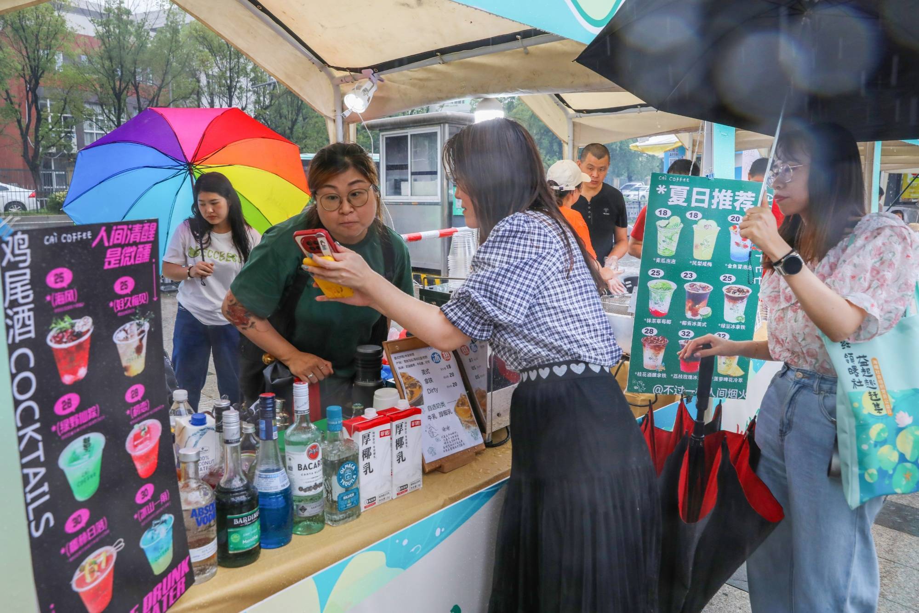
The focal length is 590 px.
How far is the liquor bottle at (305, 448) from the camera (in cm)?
128.8
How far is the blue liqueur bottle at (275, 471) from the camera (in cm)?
123.5
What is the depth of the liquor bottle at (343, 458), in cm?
137.8
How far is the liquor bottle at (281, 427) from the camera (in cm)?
148.7
